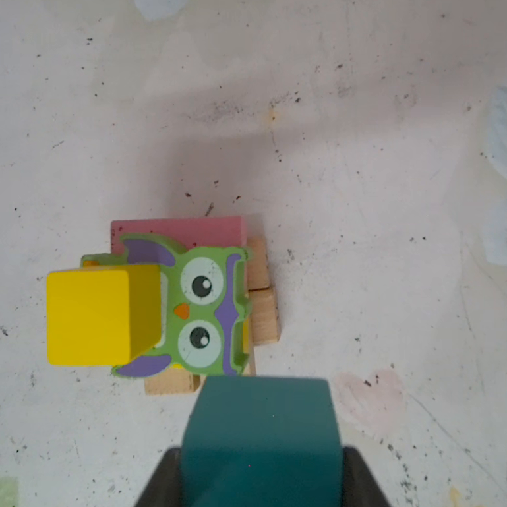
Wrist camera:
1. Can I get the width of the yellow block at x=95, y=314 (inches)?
about 1.5 inches
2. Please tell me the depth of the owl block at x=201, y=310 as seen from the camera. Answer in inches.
about 6.8 inches
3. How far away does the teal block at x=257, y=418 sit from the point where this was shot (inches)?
about 3.6 inches
